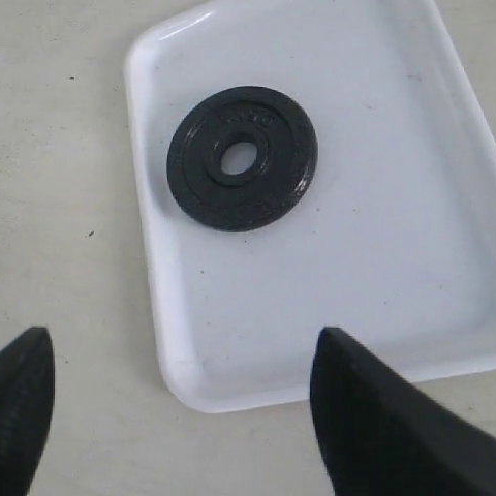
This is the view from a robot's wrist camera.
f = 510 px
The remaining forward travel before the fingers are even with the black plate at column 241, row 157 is 212 millimetres.
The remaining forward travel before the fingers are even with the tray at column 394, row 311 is 127 millimetres.
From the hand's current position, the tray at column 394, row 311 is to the right.
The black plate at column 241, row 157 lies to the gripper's right.
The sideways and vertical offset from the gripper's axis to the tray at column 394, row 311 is 108 millimetres right and 59 millimetres down.
